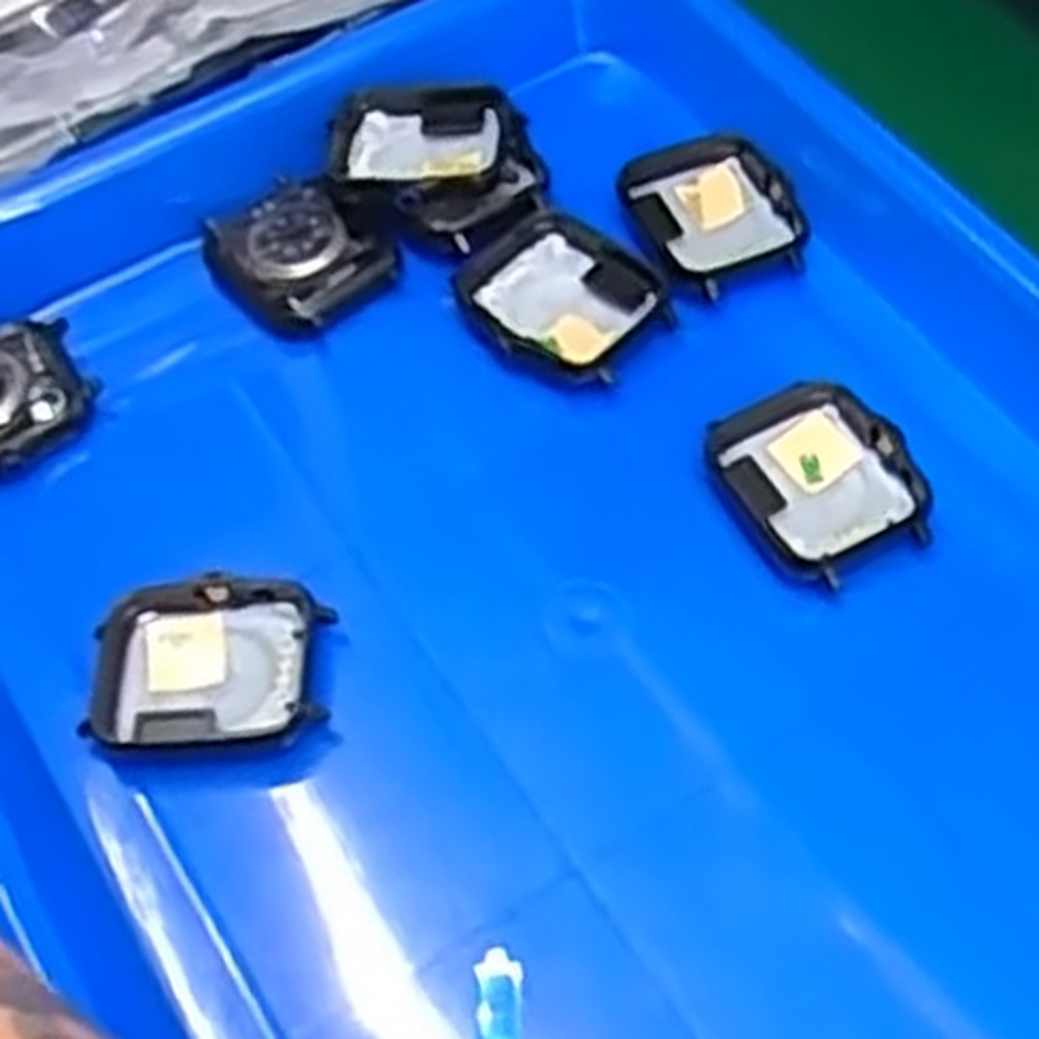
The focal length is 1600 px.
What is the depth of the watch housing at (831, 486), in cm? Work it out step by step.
Opposite edges: (741, 410), (835, 590)
True size ≈ 4.4 cm
Size in the image = √((835 − 741)² + (590 − 410)²) = 203 px
Distance from the camera = focal length × true size ÷ size in the image = 1600 × 4.4 ÷ 203 = 34.7 cm
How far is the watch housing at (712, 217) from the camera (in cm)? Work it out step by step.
Opposite edges: (649, 152), (716, 300)
True size ≈ 3.9 cm
Size in the image = √((716 − 649)² + (300 − 152)²) = 162 px
Distance from the camera = focal length × true size ÷ size in the image = 1600 × 3.9 ÷ 162 = 38.5 cm
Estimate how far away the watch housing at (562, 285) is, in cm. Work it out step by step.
Opposite edges: (482, 250), (606, 382)
True size ≈ 4.2 cm
Size in the image = √((606 − 482)² + (382 − 250)²) = 181 px
Distance from the camera = focal length × true size ÷ size in the image = 1600 × 4.2 ÷ 181 = 37.1 cm
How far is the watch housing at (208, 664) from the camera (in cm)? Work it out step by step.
Opposite edges: (101, 624), (334, 624)
True size ≈ 4.7 cm
Size in the image = 334 − 101 = 233 px
Distance from the camera = focal length × true size ÷ size in the image = 1600 × 4.7 ÷ 233 = 32.3 cm
